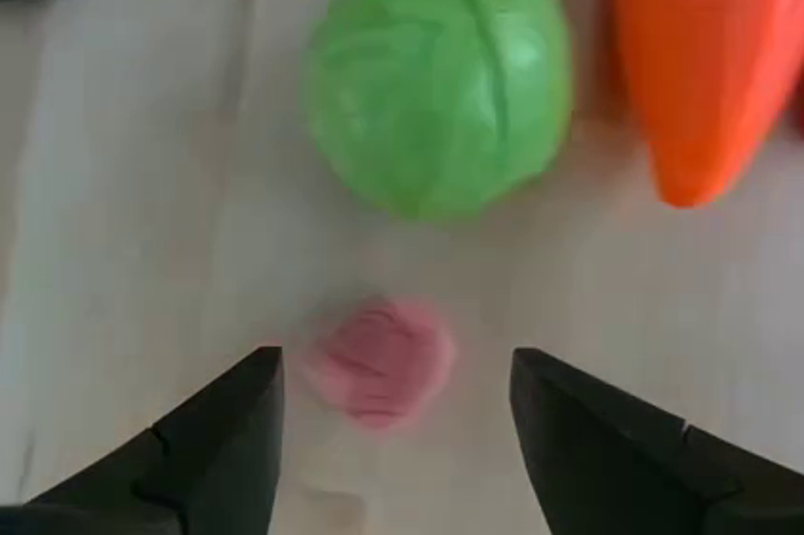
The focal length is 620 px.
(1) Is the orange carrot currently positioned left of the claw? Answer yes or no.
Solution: no
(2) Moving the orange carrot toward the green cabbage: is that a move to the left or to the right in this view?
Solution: left
